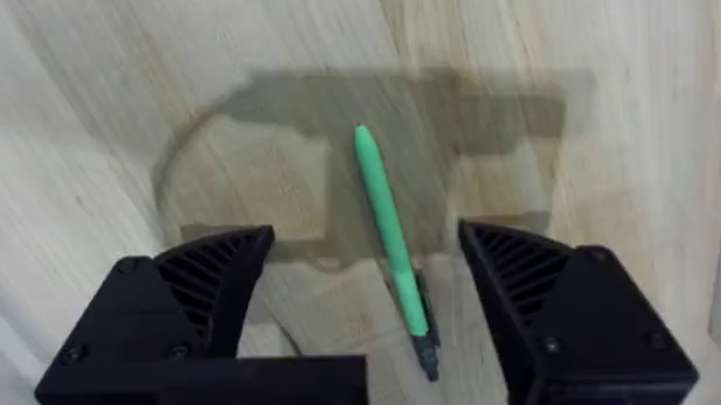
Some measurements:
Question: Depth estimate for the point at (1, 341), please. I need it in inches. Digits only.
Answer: 8.5

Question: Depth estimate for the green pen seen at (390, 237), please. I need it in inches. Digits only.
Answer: 8.0

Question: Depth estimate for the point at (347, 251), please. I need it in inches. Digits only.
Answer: 8.3

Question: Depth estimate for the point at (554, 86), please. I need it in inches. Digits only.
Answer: 7.5

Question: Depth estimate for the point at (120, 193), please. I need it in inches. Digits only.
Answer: 7.6

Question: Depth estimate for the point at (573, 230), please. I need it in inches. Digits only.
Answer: 8.6

